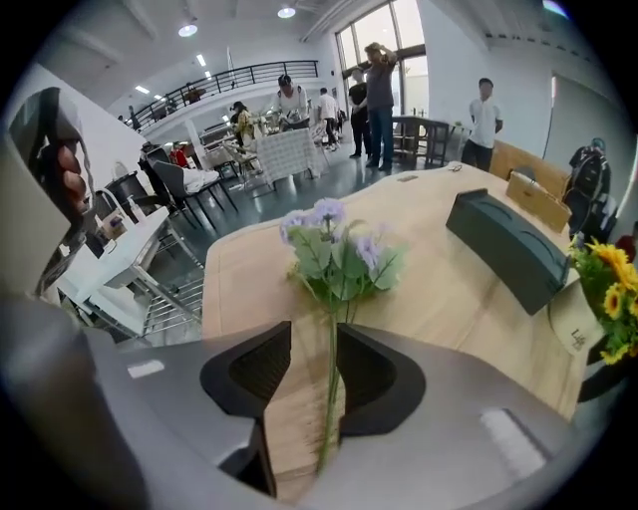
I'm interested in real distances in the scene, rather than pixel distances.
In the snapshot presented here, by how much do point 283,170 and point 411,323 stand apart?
1.91m

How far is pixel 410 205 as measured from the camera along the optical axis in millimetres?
353

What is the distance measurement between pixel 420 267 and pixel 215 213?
2.25m

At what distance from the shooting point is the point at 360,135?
2281 millimetres

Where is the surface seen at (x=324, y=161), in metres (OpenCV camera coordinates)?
(0.095, -1.330, 2.071)

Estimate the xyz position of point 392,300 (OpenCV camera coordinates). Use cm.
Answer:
(10.2, 6.9, 19.0)

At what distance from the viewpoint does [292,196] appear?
170.5 cm

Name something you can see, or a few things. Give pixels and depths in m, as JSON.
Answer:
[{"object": "flowers", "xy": [339, 249], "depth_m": 0.170}]

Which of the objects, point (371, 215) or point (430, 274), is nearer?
point (430, 274)

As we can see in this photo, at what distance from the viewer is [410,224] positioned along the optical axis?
0.980 feet

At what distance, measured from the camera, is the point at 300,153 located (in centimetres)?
164.3

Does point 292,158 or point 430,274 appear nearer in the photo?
point 430,274

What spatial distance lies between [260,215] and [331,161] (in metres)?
1.89

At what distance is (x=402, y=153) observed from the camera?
2280 mm

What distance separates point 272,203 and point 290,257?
5.120ft

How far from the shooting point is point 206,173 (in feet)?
3.84

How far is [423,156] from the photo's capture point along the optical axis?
195.9 centimetres

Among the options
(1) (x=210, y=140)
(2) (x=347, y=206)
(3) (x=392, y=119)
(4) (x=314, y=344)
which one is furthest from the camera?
(1) (x=210, y=140)
